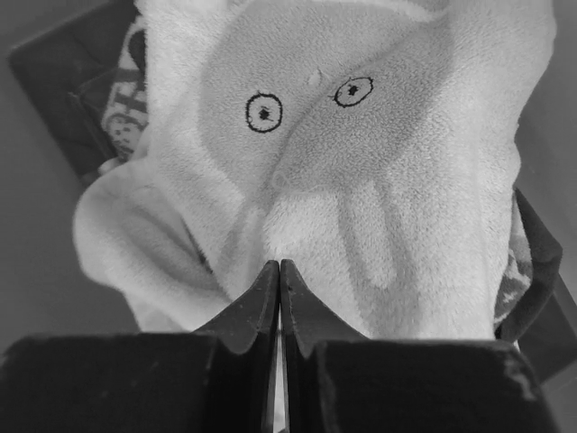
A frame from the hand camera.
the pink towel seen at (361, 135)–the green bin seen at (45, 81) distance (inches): 8.0
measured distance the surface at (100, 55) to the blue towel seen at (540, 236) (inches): 11.7
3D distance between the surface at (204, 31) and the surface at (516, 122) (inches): 6.7
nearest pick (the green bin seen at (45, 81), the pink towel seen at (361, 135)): pink towel
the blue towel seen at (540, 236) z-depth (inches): 7.8
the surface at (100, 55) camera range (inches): 9.3
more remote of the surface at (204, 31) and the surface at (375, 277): surface at (204, 31)
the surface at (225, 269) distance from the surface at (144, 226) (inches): 2.2
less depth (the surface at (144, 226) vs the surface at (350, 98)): surface at (350, 98)
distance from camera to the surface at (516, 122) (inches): 6.9
